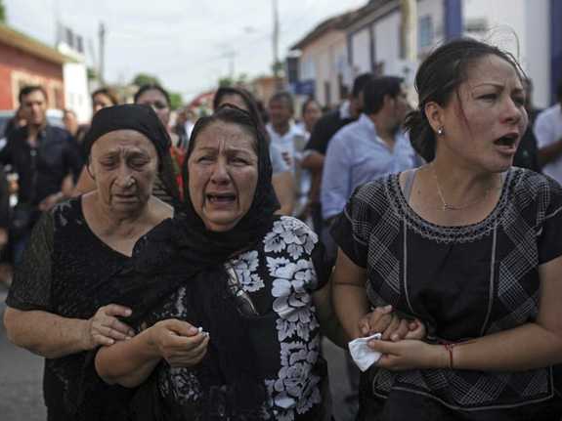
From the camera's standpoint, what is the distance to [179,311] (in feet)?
6.88

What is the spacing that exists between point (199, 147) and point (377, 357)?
897 millimetres

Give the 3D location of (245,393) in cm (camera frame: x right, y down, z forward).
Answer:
(-11, 57, 201)

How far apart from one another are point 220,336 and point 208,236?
1.07 feet

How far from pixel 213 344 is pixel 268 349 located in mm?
181

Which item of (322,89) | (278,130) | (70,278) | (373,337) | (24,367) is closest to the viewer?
(373,337)

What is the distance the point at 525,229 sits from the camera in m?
1.90

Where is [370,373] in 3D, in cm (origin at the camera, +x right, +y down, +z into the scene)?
(30, 54, 212)

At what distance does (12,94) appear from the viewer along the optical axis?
20.0 metres

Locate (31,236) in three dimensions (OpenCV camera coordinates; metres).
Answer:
(-0.98, 0.10, 2.51)

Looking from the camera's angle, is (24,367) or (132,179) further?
(24,367)

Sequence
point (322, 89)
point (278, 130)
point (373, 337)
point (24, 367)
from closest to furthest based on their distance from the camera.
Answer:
1. point (373, 337)
2. point (24, 367)
3. point (278, 130)
4. point (322, 89)

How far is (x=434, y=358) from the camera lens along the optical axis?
6.25ft

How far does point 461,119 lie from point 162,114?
311 centimetres

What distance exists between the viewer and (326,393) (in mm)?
2304

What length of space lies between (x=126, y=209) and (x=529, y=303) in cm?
150

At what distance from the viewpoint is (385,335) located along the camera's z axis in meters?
1.96

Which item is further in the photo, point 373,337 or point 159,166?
point 159,166

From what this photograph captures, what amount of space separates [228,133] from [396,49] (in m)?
20.8

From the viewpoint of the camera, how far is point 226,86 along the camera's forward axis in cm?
432

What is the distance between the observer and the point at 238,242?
212 centimetres

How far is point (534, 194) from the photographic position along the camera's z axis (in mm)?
1935

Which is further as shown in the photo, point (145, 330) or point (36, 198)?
point (36, 198)
